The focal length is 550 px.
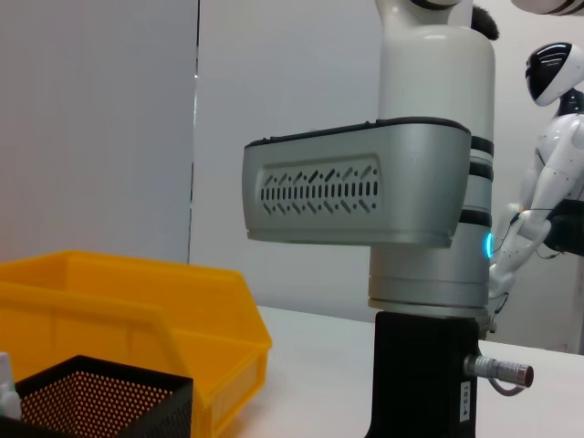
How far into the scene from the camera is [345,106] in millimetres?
805

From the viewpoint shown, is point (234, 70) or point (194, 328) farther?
point (234, 70)

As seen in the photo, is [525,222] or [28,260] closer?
[28,260]

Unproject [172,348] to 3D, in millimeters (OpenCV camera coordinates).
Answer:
(-75, 84, 368)

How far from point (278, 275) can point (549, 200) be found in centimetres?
125.1

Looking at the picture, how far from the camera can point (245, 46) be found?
2.729 ft

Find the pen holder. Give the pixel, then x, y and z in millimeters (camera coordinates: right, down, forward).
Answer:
(91, 397), at (-104, 94, 300)

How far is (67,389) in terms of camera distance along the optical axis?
29.5 centimetres

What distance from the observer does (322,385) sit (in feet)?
1.83

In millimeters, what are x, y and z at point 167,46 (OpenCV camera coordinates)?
(-164, -242, 774)

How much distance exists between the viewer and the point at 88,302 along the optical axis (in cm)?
38.4

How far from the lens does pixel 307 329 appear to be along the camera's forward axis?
0.73m

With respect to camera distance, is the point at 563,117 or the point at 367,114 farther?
the point at 563,117

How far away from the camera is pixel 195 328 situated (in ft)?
1.65

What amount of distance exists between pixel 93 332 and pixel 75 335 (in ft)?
0.05

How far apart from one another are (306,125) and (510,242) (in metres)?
1.21

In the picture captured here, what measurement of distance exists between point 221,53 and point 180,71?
0.239 ft

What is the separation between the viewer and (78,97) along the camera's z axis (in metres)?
0.61
